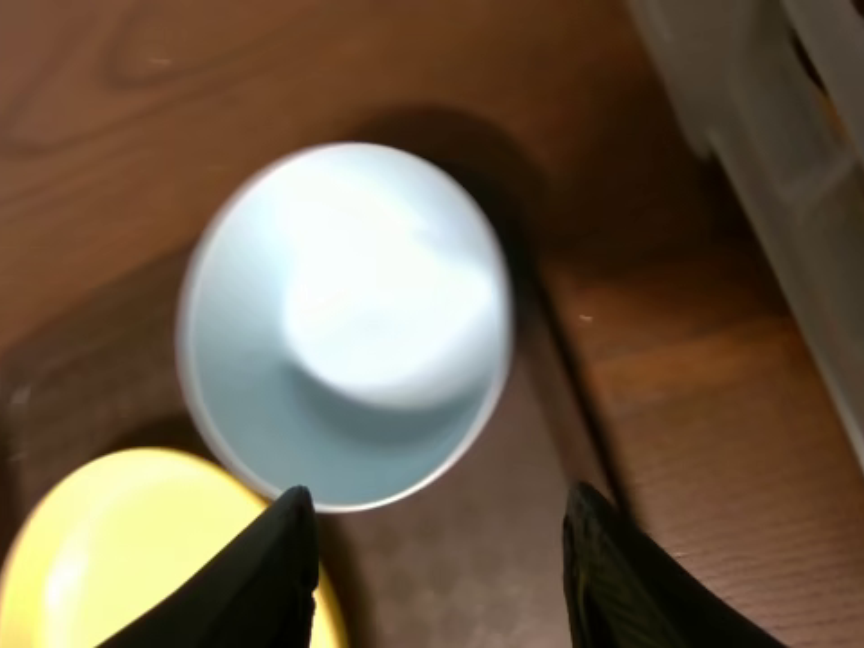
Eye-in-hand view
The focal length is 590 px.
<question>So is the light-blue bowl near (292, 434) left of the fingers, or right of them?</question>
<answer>left</answer>
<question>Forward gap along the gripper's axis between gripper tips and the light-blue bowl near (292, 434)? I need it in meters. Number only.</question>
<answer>0.114</answer>
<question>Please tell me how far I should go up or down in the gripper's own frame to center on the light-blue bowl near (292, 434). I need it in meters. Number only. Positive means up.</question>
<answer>-0.061</answer>
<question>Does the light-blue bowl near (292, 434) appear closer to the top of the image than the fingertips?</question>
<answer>yes</answer>
